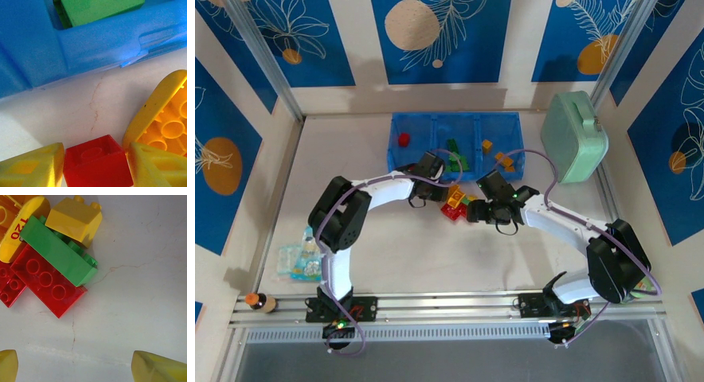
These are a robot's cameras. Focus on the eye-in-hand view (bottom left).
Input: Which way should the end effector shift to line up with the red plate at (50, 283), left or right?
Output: Hmm, left.
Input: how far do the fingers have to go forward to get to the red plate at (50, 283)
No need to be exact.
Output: Approx. 6 centimeters.
